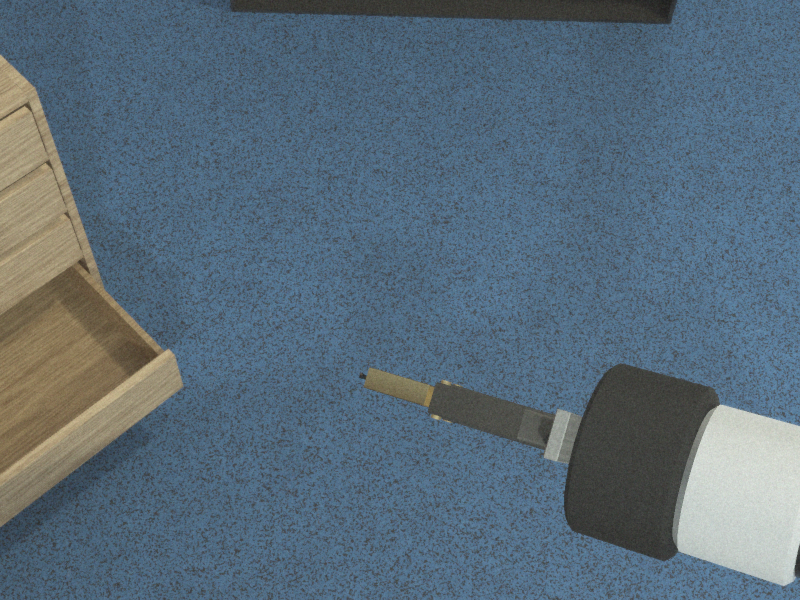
The distance from the camera to the spot at (599, 495) comes out to 0.50 m.
The range from the camera to the spot at (175, 87) is 1.91 m.
The estimated depth of the spot at (543, 350) from the camera is 1.67 m.
